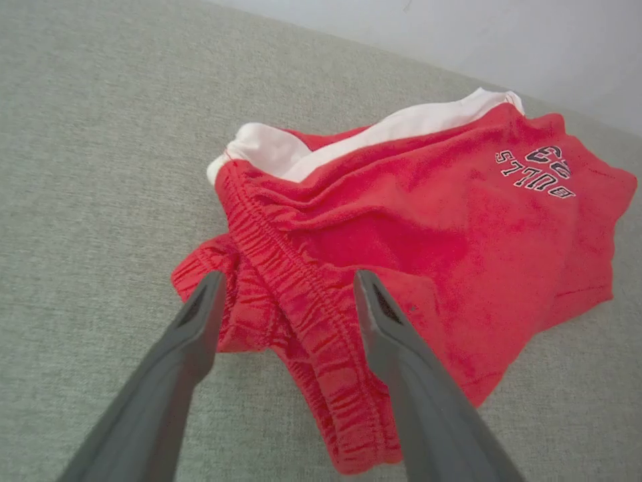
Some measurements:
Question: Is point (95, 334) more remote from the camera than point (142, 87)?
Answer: no

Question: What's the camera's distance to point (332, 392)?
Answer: 0.119 m

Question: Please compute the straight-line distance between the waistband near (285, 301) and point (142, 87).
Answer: 0.167 m

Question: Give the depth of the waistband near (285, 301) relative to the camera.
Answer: 0.124 m

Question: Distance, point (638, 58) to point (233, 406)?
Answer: 0.644 m

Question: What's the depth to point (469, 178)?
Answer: 0.204 m

